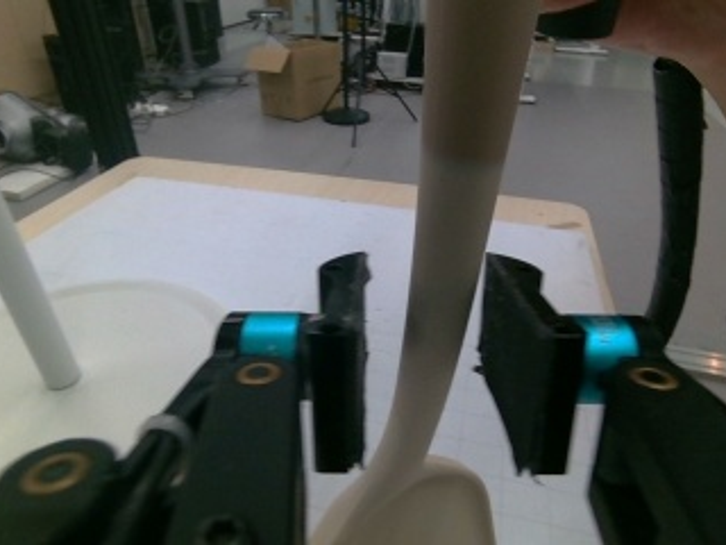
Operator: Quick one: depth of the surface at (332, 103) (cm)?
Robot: 311.3 cm
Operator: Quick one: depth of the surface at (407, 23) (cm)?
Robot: 347.0 cm
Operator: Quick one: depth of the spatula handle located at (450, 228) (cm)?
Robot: 8.8 cm
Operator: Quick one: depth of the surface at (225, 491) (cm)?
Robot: 5.1 cm
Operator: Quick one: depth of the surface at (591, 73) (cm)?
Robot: 401.2 cm
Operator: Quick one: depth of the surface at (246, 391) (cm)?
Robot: 6.7 cm
